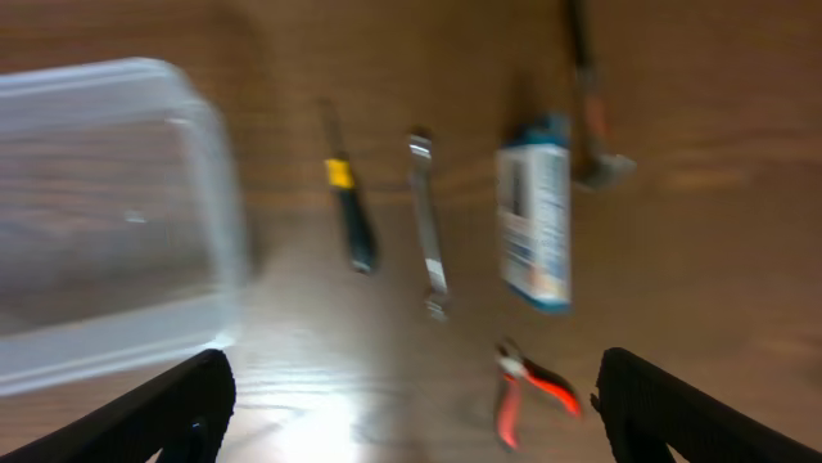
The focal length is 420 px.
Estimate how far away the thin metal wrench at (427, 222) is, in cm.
38.2
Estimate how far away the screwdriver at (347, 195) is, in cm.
35.9
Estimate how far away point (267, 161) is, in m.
0.355
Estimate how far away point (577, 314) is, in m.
0.402
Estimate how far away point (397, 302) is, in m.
0.382
